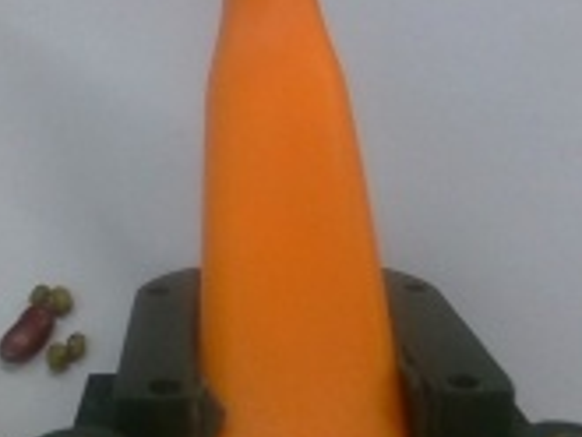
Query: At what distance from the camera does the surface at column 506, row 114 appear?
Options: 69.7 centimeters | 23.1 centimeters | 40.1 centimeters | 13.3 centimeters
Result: 23.1 centimeters
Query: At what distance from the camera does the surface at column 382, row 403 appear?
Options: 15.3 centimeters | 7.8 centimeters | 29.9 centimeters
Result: 7.8 centimeters
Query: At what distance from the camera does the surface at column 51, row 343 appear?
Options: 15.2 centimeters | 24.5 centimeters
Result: 15.2 centimeters
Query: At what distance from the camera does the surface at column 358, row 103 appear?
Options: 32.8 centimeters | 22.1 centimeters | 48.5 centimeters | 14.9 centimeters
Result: 22.1 centimeters
